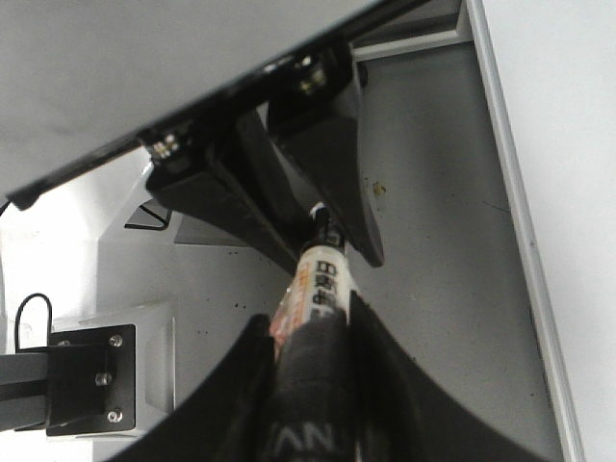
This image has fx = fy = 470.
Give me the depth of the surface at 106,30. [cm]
Somewhere near 8.8 centimeters.
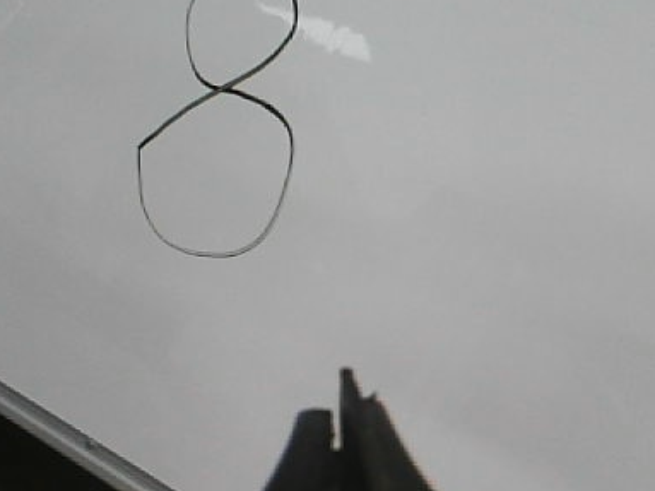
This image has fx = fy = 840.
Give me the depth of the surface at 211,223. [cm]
Somewhere near 46.2 centimeters.
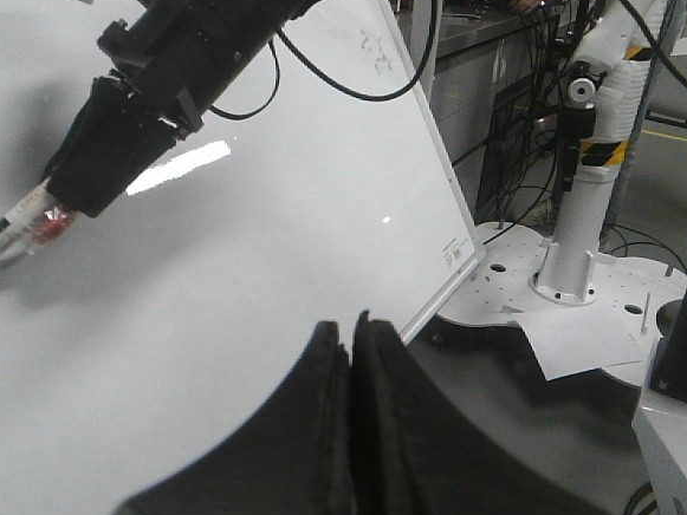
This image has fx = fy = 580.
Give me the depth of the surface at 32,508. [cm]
Somewhere near 36.1 centimeters.
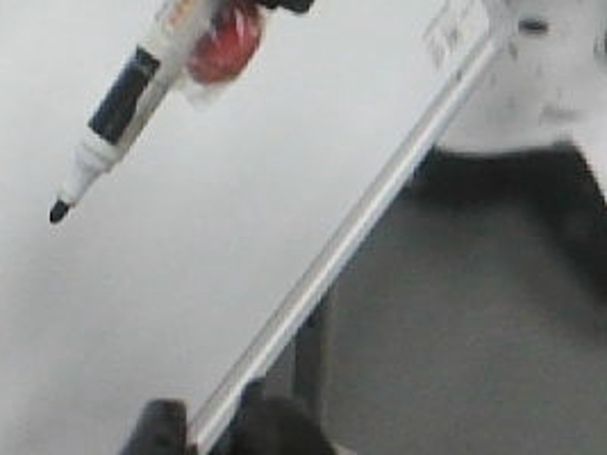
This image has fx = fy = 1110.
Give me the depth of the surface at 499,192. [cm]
Somewhere near 188.6 centimeters.
